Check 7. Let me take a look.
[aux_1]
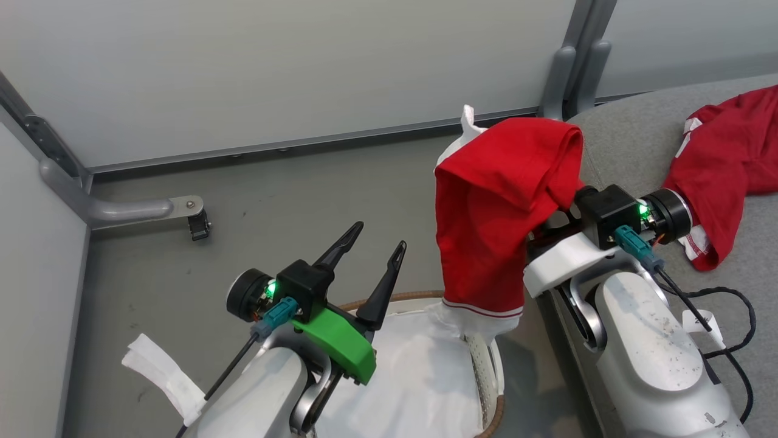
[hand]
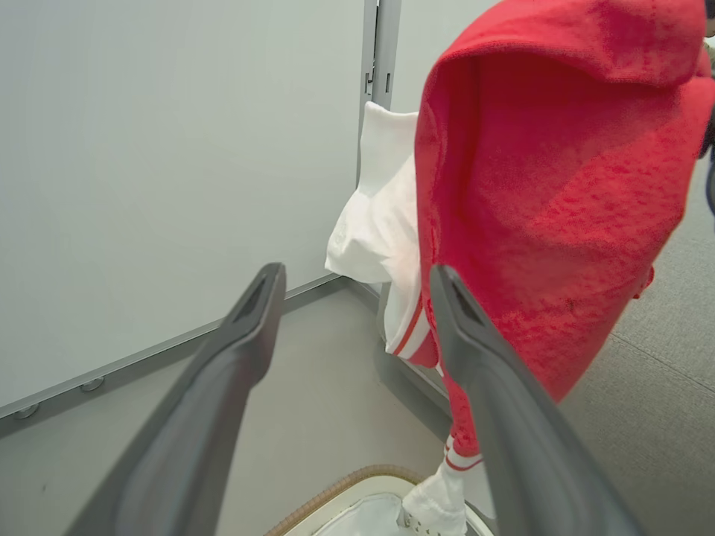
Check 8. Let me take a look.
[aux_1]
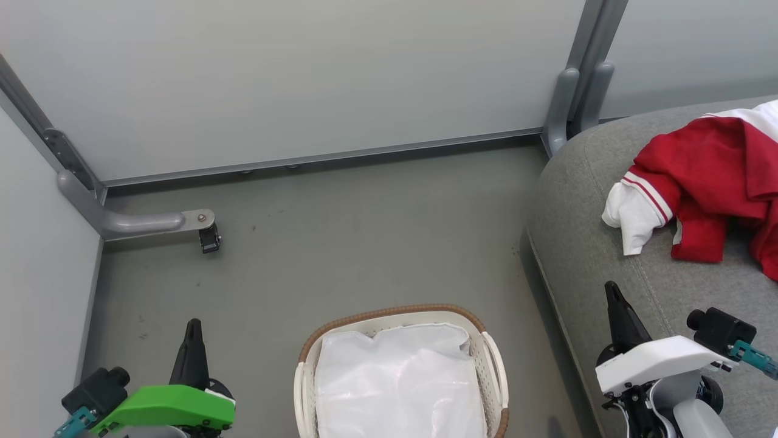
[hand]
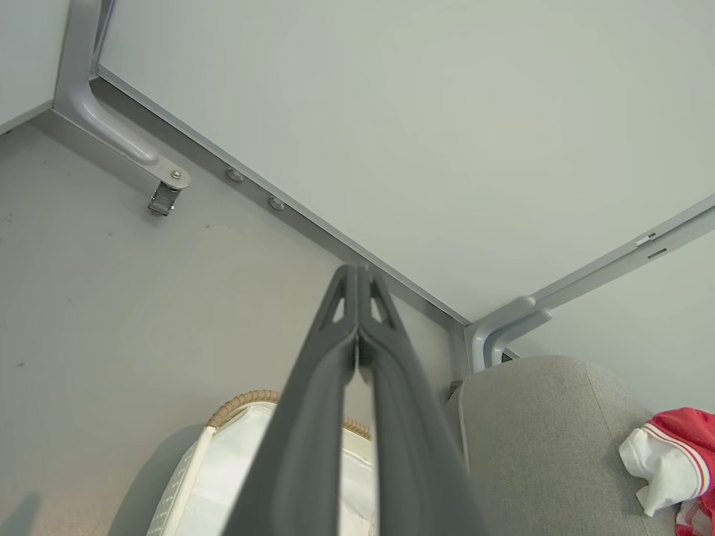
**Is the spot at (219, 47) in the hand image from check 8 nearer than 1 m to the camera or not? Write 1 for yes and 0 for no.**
1

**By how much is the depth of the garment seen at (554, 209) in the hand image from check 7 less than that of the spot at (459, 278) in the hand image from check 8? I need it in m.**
0.711 m

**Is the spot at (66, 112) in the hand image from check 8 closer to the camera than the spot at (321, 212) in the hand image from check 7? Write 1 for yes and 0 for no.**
1

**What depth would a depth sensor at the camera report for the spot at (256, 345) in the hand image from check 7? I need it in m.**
~0.090 m

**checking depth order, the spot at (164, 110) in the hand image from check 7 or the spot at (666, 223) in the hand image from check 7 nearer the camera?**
the spot at (666, 223) in the hand image from check 7

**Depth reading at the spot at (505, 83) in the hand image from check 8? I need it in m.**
~0.587 m

